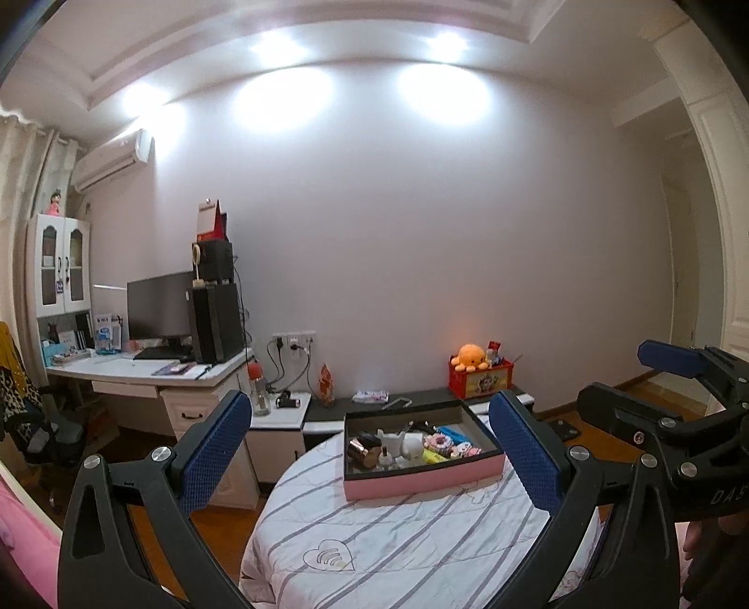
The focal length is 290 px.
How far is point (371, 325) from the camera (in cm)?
157.2
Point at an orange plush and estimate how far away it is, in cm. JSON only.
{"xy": [472, 358], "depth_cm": 141.1}
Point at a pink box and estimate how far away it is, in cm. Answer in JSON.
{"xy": [422, 479], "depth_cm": 40.8}
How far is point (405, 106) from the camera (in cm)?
146.4
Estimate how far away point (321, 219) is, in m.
1.505
